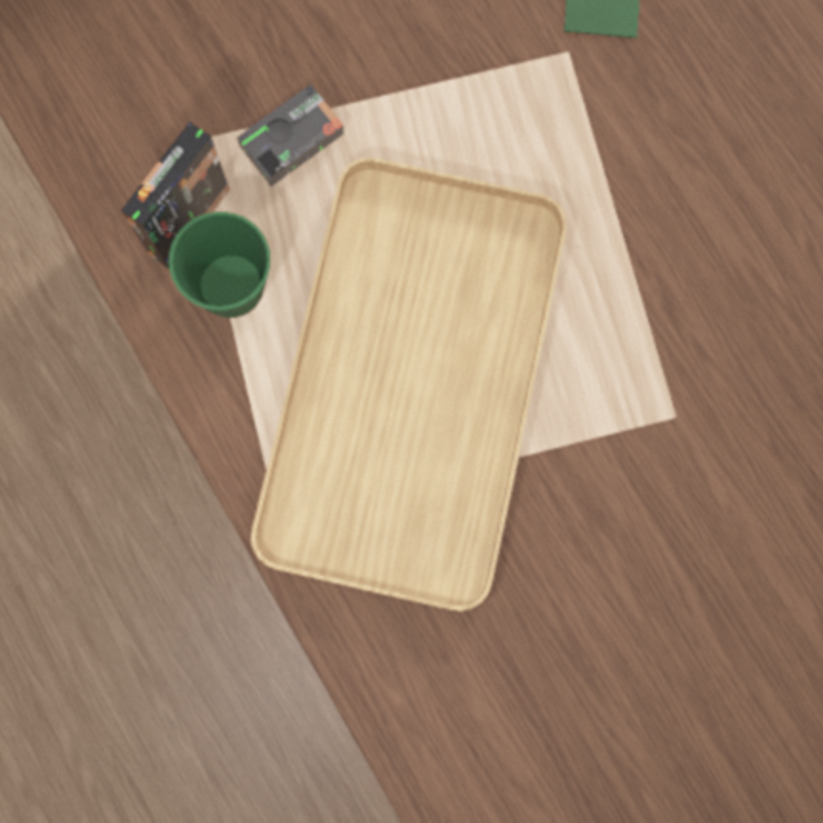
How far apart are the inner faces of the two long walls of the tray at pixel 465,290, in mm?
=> 197
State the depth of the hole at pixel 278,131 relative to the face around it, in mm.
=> 7
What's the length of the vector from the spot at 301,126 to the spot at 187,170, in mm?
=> 156
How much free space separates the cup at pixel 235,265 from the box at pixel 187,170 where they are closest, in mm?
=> 11
